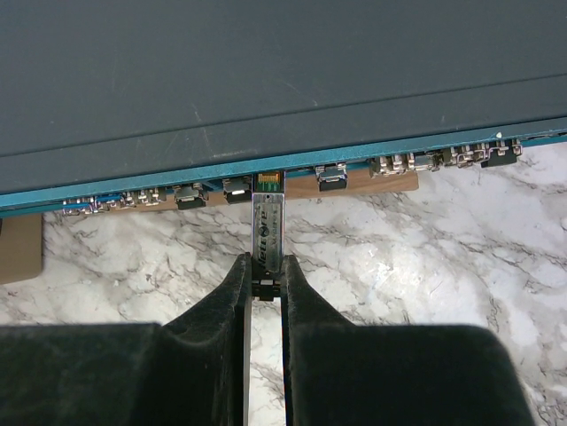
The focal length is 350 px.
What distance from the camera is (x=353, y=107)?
0.133 meters

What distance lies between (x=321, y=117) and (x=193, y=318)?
0.289ft

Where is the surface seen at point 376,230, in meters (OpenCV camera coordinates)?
(0.112, 0.018, 0.432)

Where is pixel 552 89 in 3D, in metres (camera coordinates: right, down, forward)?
(0.099, -0.047, 0.128)

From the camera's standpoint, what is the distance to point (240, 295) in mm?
98

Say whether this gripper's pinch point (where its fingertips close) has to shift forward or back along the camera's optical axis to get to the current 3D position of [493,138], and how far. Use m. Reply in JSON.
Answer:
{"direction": "back", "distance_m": 0.019}

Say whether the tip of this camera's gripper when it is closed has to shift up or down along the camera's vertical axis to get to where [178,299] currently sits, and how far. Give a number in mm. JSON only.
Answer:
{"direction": "down", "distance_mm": 90}

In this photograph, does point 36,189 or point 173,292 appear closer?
point 36,189

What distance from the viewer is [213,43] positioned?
137mm

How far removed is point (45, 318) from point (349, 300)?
0.410m

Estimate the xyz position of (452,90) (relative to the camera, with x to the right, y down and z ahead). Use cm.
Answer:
(6.3, -4.7, 13.1)

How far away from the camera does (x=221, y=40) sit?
0.449 feet

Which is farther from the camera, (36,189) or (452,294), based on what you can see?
(452,294)

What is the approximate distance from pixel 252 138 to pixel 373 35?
0.061 metres

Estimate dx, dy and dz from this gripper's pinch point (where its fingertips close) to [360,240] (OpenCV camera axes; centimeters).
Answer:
(9.8, 1.2, 28.4)

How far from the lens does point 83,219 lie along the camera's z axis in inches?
18.58

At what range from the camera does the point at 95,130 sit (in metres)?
0.139

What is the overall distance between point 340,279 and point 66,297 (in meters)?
0.369

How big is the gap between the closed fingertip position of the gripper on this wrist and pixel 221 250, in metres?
0.312

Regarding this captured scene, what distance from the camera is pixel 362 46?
0.437 feet

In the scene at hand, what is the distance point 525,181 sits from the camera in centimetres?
41.8

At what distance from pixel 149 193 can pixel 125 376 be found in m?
0.128

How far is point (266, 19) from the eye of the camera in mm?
136

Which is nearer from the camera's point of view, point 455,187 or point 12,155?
point 12,155

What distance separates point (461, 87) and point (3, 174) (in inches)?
7.26
